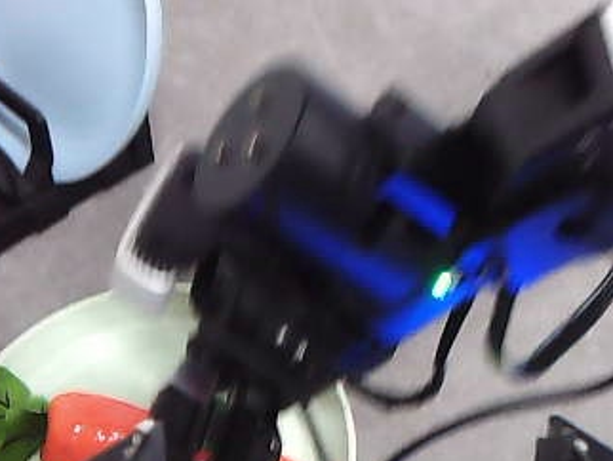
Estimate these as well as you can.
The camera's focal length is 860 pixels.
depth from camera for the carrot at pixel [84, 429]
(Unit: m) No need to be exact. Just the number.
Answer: 0.42
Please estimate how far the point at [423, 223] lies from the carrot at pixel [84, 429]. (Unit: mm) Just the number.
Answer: 217
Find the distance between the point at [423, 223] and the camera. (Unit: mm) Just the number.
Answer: 296
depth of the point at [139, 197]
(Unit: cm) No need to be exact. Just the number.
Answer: 57
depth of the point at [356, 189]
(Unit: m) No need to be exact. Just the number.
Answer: 0.28
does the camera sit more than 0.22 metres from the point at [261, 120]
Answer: Yes
